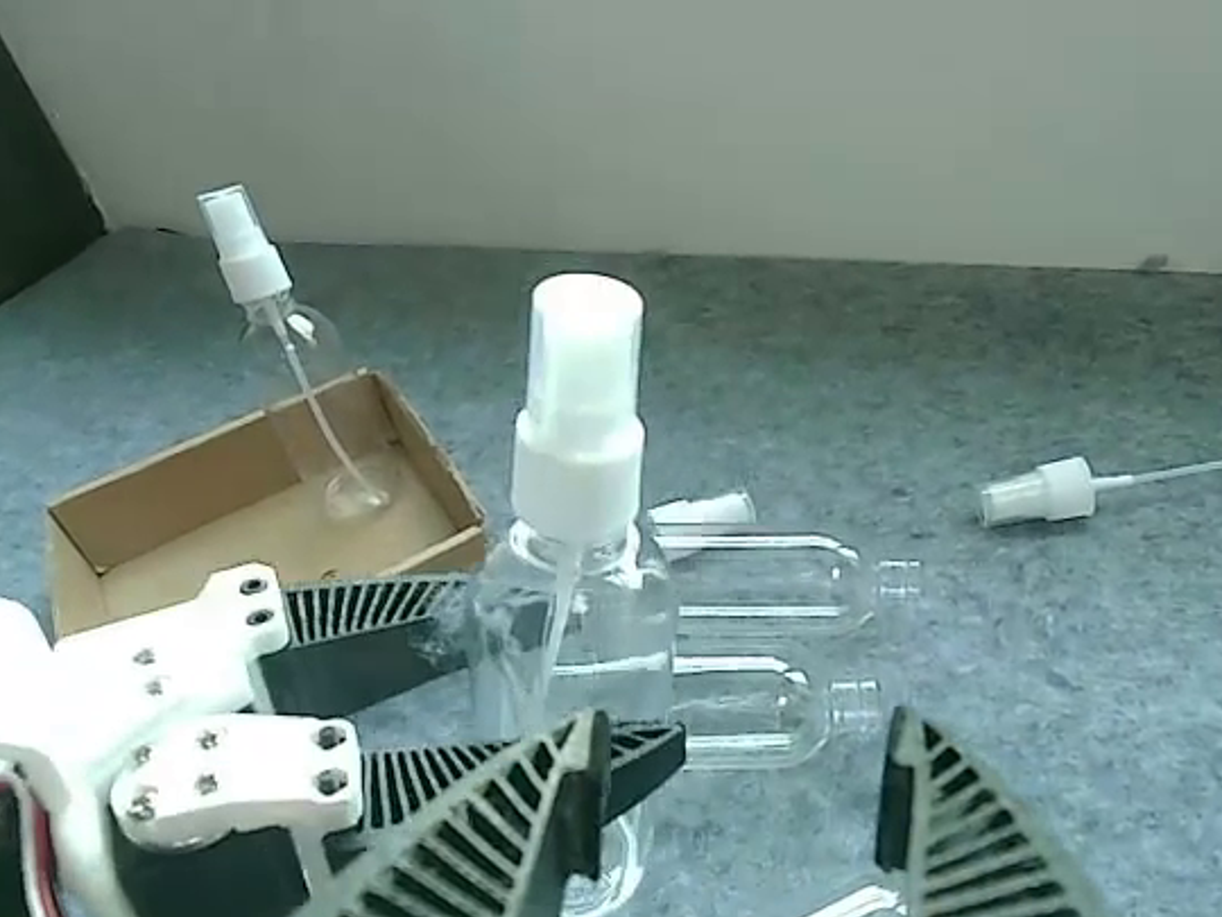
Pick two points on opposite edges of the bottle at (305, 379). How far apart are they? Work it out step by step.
Real size: about 14.5 cm
Edge pixels: (229, 188), (359, 514)
Apparent size = sqrt((359 - 229)^2 + (514 - 188)^2) = 351 px
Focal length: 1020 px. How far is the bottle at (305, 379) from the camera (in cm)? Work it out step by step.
Distance from the camera = focal length * real size / apparent size = 1020 * 14.5 / 351 = 42.1 cm
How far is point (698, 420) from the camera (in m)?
0.477
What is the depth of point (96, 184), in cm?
73.7
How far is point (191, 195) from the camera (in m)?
0.710
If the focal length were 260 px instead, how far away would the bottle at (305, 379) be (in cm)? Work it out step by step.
Distance from the camera = focal length * real size / apparent size = 260 * 14.5 / 351 = 10.7 cm
